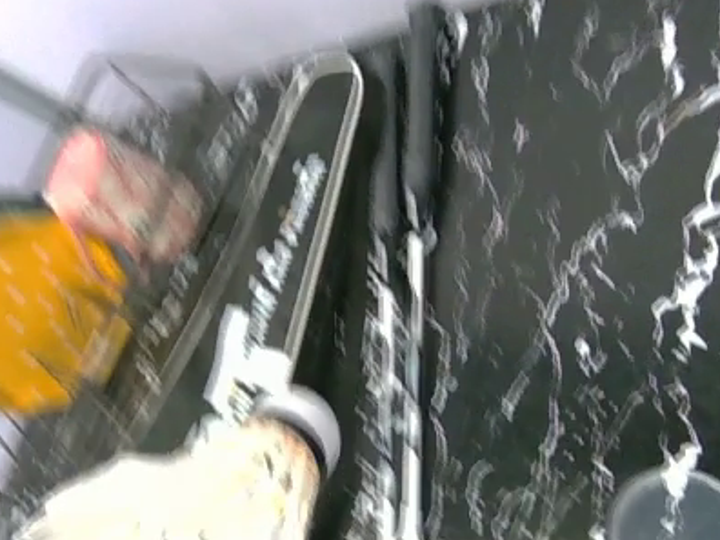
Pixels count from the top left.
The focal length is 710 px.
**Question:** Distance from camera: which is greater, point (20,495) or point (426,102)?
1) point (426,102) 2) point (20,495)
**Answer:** 2

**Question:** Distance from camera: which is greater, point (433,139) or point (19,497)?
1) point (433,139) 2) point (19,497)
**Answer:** 2

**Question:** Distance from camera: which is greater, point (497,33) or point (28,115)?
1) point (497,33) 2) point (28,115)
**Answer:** 2

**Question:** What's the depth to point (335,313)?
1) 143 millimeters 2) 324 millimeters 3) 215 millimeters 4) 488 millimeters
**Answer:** 4

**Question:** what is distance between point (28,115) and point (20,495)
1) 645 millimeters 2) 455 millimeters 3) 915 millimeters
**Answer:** 2

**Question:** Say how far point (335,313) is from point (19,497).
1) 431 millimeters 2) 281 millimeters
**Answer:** 1

